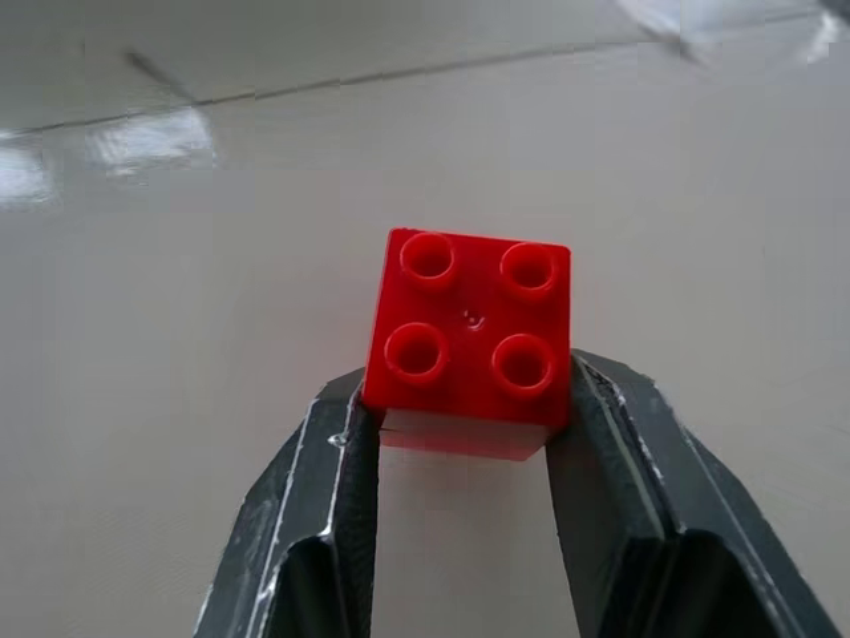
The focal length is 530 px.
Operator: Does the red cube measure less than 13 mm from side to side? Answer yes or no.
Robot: no
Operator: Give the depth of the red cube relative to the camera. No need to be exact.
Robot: approximately 82 mm
